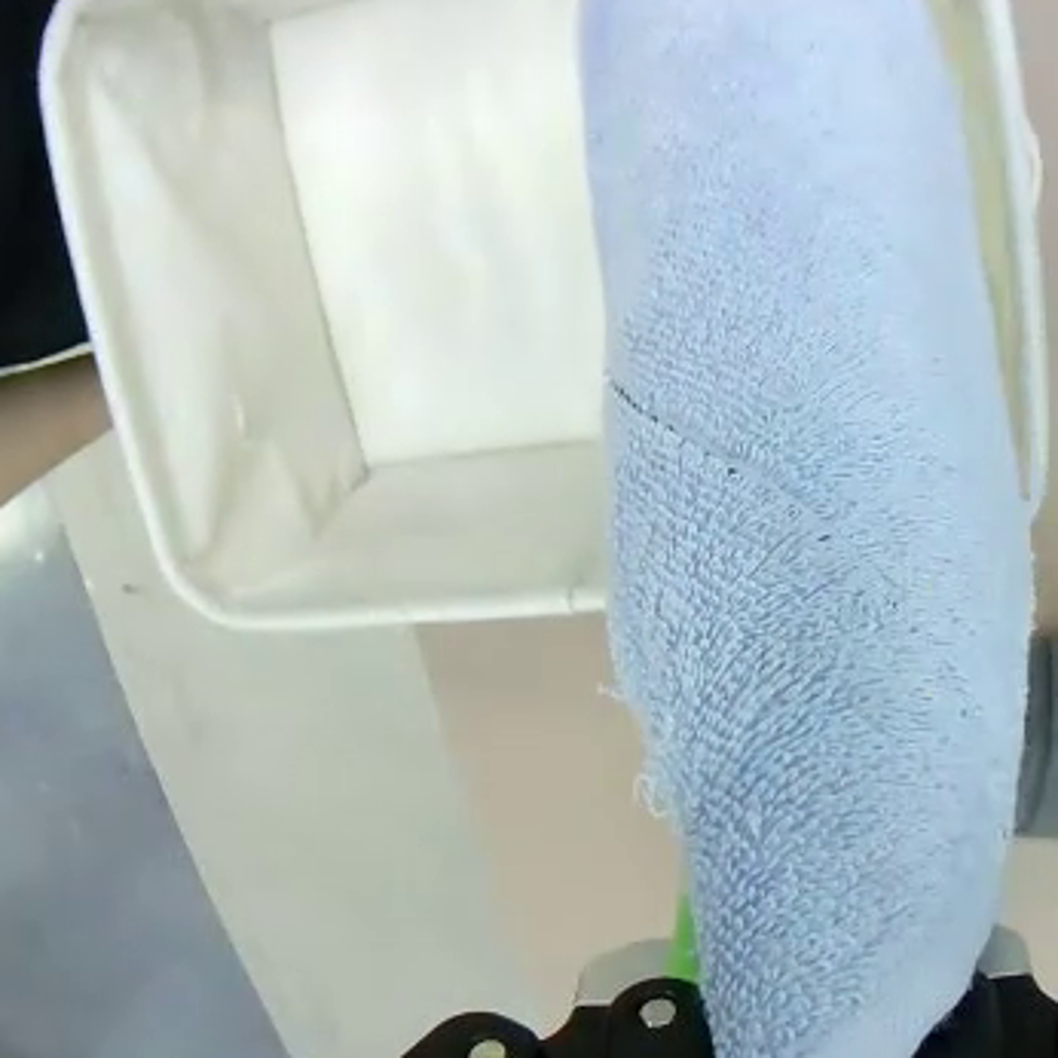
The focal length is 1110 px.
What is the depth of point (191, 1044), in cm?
216.0
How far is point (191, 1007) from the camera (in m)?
2.100
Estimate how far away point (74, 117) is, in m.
0.298
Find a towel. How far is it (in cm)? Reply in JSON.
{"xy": [821, 610], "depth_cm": 11.5}
